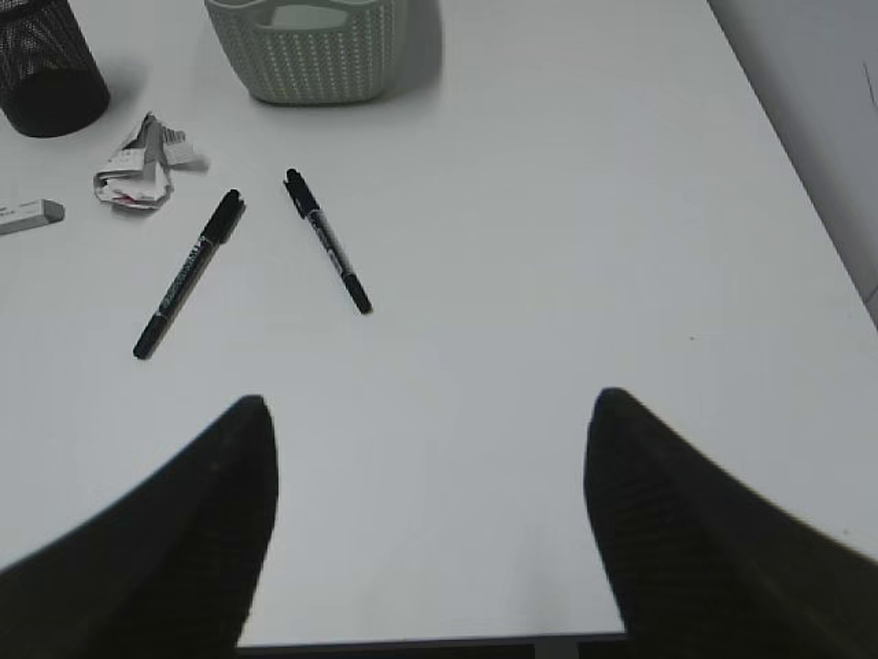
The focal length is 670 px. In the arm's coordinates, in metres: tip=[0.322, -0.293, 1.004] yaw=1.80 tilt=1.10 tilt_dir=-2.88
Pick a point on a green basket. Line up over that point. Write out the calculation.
Green basket: at (310, 47)
Where the gripper would land: below the image
Gap right in the image ≈ -0.089 m
Gap up in the image ≈ 0.387 m
Image right, in the arm's axes = (cos(yaw), sin(yaw)) = (cos(1.80), sin(1.80)) = (-0.227, 0.974)
Image up, in the arm's axes = (-sin(yaw), cos(yaw)) = (-0.974, -0.227)
Move = gap right * image right + gap up * image up = -0.089 * (-0.227, 0.974) + 0.387 * (-0.974, -0.227) = (-0.357, -0.175) m
Target = tip + move = (0.322, -0.293) + (-0.357, -0.175) = (-0.035, -0.468) m
Length of the move = sqrt((-0.357)^2 + (-0.175)^2) = 0.398 m
Lined up already (within 0.02 m)? 0.398 >= 0.02, so no
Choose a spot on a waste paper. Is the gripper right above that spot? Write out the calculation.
Waste paper: at (137, 170)
Where the gripper would land: below the image
Gap right in the image ≈ -0.207 m
Gap up in the image ≈ 0.307 m
Image right, in the arm's axes = (cos(yaw), sin(yaw)) = (cos(1.80), sin(1.80)) = (-0.227, 0.974)
Image up, in the arm's axes = (-sin(yaw), cos(yaw)) = (-0.974, -0.227)
Move = gap right * image right + gap up * image up = -0.207 * (-0.227, 0.974) + 0.307 * (-0.974, -0.227) = (-0.252, -0.271) m
Target = tip + move = (0.322, -0.293) + (-0.252, -0.271) = (0.070, -0.564) m
Length of the move = sqrt((-0.252)^2 + (-0.271)^2) = 0.370 m
Lined up (within 0.02 m)? 0.370 >= 0.02, so no
